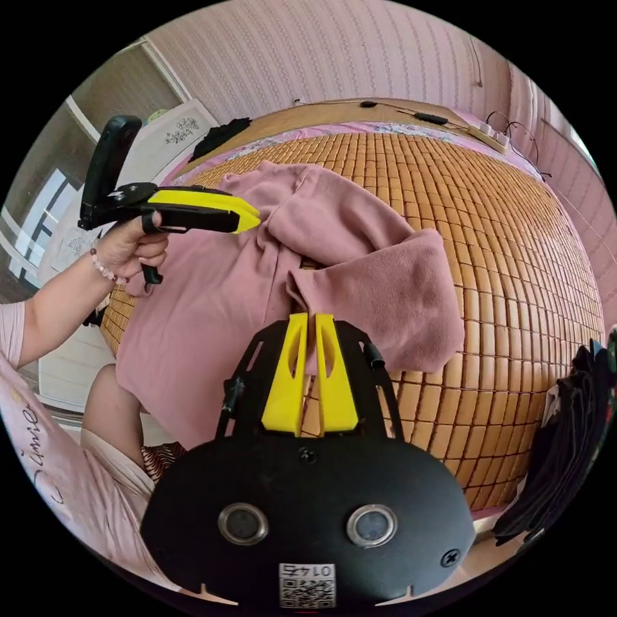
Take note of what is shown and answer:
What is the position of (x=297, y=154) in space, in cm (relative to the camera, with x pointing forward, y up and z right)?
(41.8, 48.5, -3.6)

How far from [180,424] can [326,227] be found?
400mm

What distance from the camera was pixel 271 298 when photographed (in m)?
0.243

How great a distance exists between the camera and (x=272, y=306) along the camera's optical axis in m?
0.239

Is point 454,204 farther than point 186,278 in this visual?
No

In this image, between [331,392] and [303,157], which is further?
[303,157]

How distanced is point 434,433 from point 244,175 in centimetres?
63.4

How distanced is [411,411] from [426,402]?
20mm

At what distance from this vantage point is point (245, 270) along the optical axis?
0.895 ft

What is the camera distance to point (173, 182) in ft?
2.713

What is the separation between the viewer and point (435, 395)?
0.159 m

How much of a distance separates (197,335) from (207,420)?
0.136 metres

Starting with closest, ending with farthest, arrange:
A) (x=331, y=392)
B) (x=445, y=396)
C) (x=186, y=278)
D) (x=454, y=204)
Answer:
(x=331, y=392) → (x=445, y=396) → (x=454, y=204) → (x=186, y=278)

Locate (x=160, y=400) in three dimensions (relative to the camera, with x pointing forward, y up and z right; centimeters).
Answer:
(25.2, -16.5, -28.8)

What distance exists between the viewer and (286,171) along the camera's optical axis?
13.68 inches

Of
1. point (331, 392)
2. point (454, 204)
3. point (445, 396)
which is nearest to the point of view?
point (331, 392)

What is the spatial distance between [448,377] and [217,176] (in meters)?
0.890

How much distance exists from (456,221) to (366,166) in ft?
0.782

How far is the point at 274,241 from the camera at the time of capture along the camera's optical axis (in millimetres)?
270

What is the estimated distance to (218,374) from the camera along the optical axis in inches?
9.15

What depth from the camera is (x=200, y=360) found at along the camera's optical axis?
0.248 m

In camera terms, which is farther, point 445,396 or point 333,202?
point 333,202

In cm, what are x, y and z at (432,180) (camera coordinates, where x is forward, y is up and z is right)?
(25.9, 27.9, 25.6)
